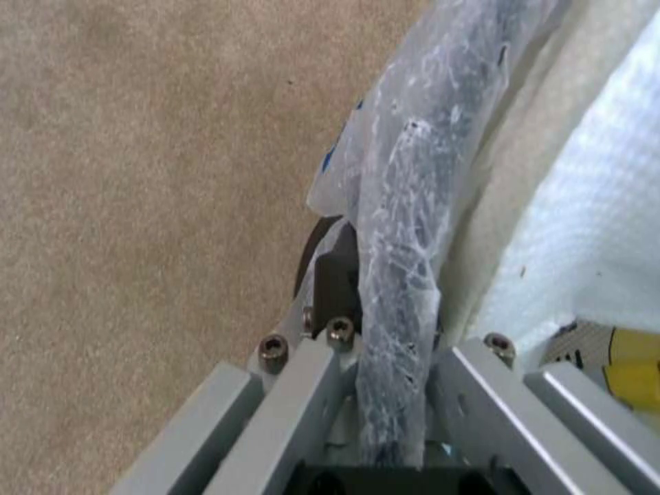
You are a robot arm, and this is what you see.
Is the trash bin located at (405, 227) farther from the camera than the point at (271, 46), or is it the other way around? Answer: The point at (271, 46) is the farther one.
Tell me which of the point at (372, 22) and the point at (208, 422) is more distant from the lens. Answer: The point at (372, 22) is further away.
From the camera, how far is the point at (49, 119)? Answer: Depth: 37.1 centimetres.
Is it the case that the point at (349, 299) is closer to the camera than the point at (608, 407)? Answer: Nope
